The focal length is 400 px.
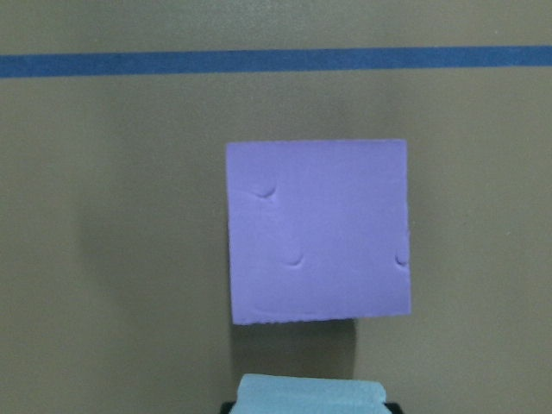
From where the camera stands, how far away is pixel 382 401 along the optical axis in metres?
0.143

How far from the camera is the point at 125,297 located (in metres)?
0.190

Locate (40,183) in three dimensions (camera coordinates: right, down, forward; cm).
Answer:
(-11.0, -1.0, 18.5)

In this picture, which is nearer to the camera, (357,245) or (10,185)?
(357,245)

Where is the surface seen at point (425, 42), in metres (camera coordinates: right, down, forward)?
(0.073, -0.080, 0.195)

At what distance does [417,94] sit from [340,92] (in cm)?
3.9

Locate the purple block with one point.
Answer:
(317, 228)

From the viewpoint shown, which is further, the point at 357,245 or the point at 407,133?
the point at 407,133

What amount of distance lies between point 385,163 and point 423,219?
7.7 centimetres

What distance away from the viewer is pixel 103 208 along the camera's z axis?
188mm

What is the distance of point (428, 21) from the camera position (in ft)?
0.638

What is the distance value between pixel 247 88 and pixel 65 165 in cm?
9.2

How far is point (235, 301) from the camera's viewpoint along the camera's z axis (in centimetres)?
13.3

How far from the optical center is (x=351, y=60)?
193 mm

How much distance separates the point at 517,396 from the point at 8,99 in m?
0.292

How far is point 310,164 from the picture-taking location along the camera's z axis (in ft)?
0.439

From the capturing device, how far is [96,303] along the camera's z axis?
0.189m
